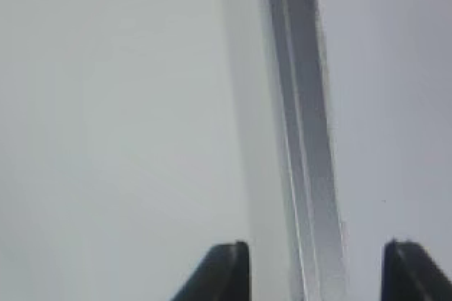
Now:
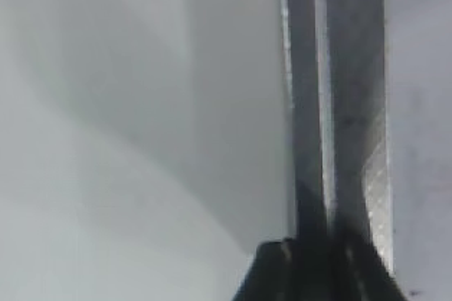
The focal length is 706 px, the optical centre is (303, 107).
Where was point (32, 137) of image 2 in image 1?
out of view
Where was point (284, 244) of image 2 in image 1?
on the gripper
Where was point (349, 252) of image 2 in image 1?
on the gripper
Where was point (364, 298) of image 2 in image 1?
on the gripper
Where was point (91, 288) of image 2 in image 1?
out of view
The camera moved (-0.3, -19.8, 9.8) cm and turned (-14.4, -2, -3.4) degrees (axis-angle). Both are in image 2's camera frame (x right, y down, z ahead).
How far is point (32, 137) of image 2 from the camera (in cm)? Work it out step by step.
In image 1: out of view, so can't triangulate
Depth ≈ 12.2 cm
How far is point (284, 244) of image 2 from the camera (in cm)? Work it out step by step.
In image 1: it moves with the camera, so can't triangulate
Depth ≈ 11.5 cm
